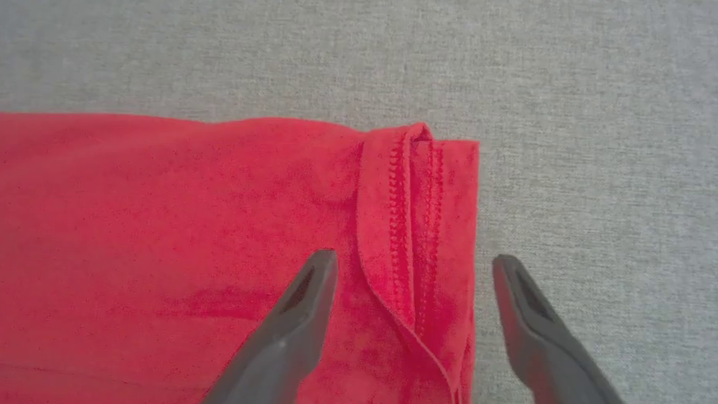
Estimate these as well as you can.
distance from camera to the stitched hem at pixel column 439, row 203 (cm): 14
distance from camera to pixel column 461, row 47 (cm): 17
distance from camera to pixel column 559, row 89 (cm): 15
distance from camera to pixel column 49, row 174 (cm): 17
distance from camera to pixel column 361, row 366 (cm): 13
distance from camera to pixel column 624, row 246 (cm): 13
